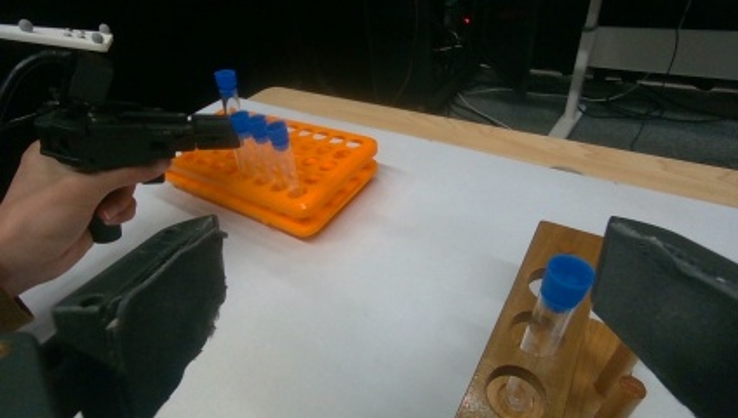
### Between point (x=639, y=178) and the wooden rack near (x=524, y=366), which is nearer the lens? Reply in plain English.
It's the wooden rack near (x=524, y=366).

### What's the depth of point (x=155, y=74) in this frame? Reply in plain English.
It's 45.3 inches away.

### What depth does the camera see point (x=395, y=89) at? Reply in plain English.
Maybe 65.7 inches.

